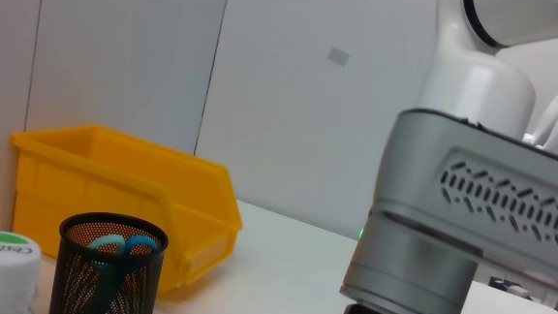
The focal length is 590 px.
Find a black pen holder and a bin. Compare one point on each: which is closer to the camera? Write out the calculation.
Black pen holder: pixel (101, 313), depth ≈ 43.6 cm
Bin: pixel (123, 193), depth ≈ 55.9 cm
Comparison: 43.6 < 55.9
Closer: black pen holder
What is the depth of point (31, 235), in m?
0.623
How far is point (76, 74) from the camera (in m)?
0.660
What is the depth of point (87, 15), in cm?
65.0
